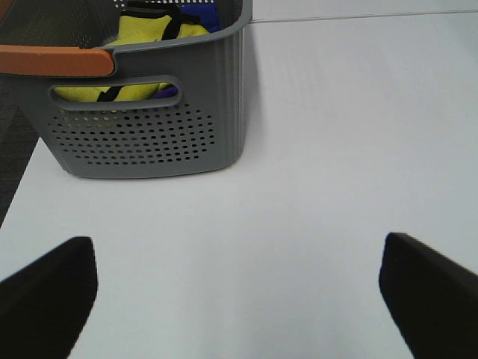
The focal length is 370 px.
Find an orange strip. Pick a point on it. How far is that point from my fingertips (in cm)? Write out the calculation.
Where the fingertips would meet: at (237, 260), depth ≈ 12.1 cm
Orange strip: at (56, 60), depth ≈ 29.2 cm
Ahead = object depth − fingertip depth = 29.2 − 12.1 = 17.1 cm
Right of the fingertips ≈ -14.2 cm
Down from the fingertips ≈ -11.3 cm
Total distance = √(ahead² + right² + down²) = √(17.1² + (-14.2)² + (-11.3)²) = 24.9 cm
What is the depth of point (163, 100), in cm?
34.0
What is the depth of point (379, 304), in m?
0.34
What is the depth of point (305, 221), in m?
0.39
